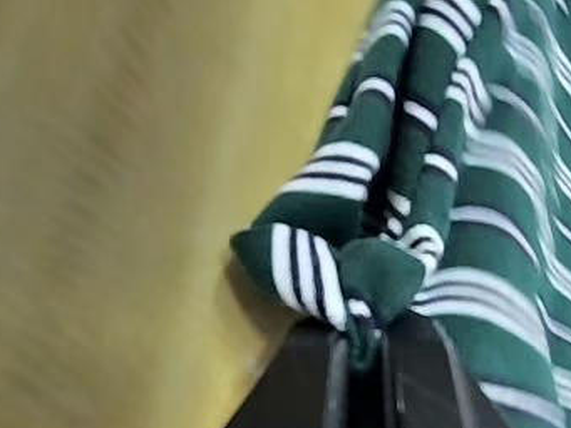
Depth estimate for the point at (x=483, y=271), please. The range from the camera to the point at (x=483, y=271) is 125 mm.
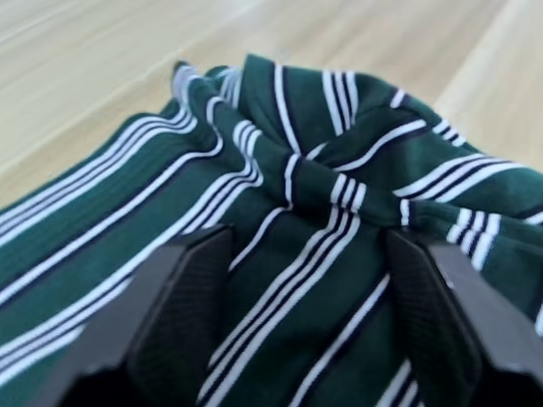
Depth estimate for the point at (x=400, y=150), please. The range from the camera to the point at (x=400, y=150) is 107 mm.
